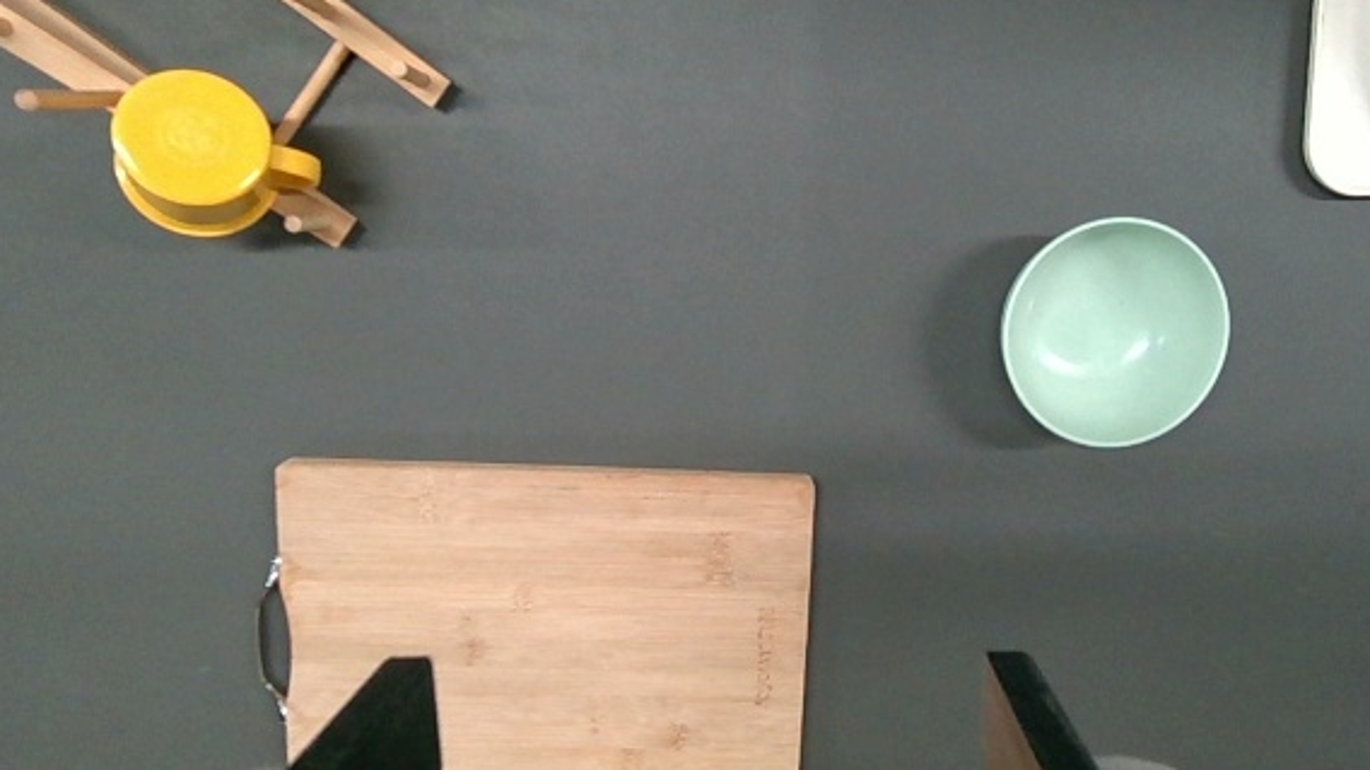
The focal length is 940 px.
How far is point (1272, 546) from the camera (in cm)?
62.1
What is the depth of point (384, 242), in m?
0.56
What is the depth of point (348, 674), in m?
0.59
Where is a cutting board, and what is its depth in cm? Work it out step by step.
Location: (606, 616)
Edges: (290, 636), (804, 651)
Apparent size = sqrt((804 - 290)^2 + (651 - 636)^2) = 514 px
Actual size: about 32.6 cm
Distance = focal length * actual size / apparent size = 940 * 32.6 / 514 = 59.6 cm
